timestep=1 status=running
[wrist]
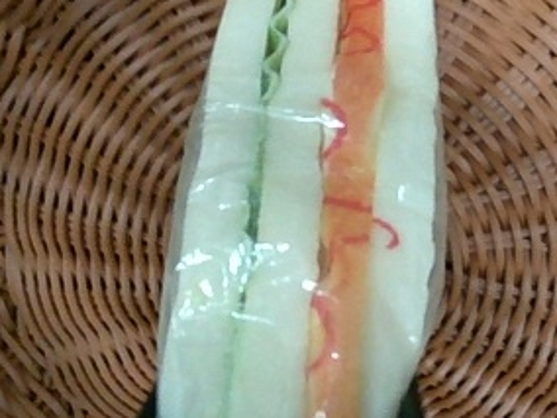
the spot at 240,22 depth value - 15.9 centimetres.
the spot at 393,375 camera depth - 13.7 centimetres.
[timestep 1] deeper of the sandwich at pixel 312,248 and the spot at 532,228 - The spot at 532,228.
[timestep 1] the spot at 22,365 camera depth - 26.7 centimetres.
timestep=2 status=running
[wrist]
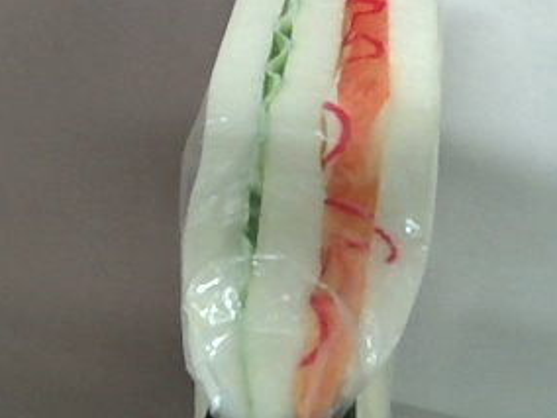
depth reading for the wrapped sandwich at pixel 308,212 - 13.5 centimetres.
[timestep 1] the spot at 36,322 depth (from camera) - 26.0 centimetres.
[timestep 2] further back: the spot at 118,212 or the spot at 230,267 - The spot at 118,212.
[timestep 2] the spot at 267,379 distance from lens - 12.7 centimetres.
